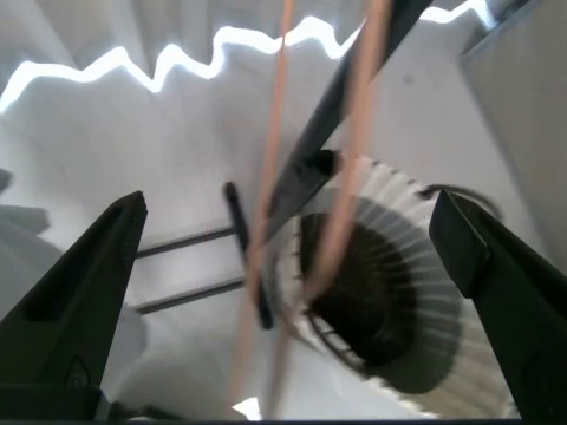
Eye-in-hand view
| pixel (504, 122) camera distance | 50 inches. |
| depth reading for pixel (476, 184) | 50 inches. |
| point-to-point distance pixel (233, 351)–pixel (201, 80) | 32 inches. |
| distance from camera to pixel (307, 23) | 45 inches. |
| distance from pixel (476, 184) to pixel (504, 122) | 9 inches. |
